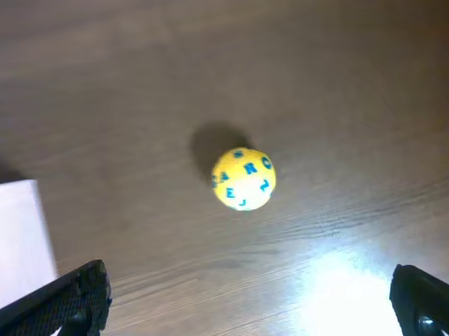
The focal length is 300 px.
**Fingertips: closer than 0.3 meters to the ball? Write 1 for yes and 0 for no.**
1

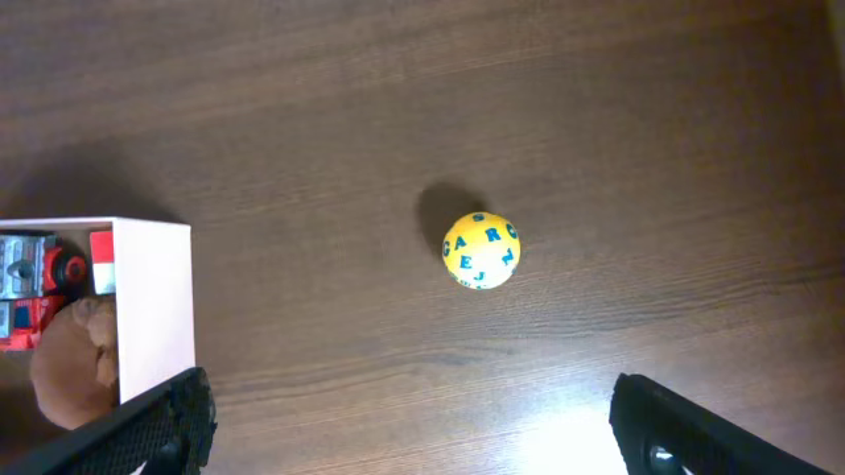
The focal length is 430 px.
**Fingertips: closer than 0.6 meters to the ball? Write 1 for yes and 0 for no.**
1

